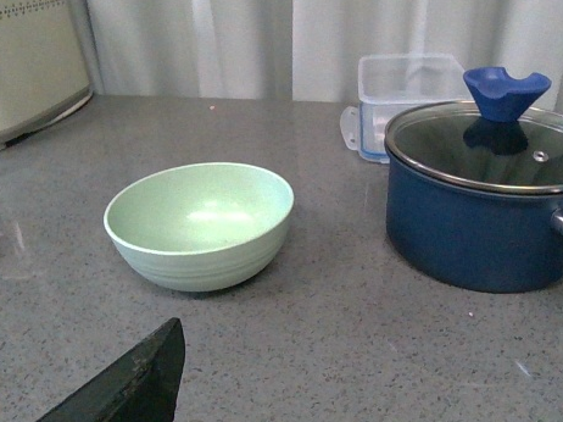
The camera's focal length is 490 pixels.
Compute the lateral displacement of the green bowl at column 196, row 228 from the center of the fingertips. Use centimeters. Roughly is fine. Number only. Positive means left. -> +12
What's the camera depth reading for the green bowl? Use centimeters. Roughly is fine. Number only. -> 41
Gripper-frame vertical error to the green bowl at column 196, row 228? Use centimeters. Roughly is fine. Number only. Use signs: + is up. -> -14
